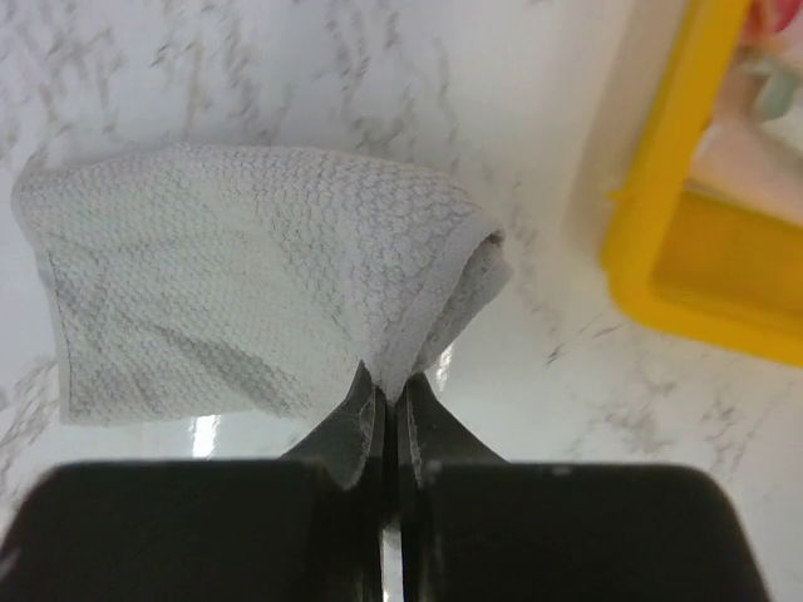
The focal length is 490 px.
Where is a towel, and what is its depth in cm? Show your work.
Position in the image: (221, 279)
Opposite edges: (258, 147), (265, 409)
Size in pixels = sqrt((265 - 258)^2 + (409 - 147)^2) = 262 px
Actual size: about 12.1 cm
Depth = focal length * actual size / size in pixels = 490 * 12.1 / 262 = 22.6 cm
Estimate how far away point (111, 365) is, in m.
0.239
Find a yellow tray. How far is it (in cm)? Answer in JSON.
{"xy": [704, 269], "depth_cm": 24.3}
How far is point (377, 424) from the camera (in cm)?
9.5
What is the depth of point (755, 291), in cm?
24.4
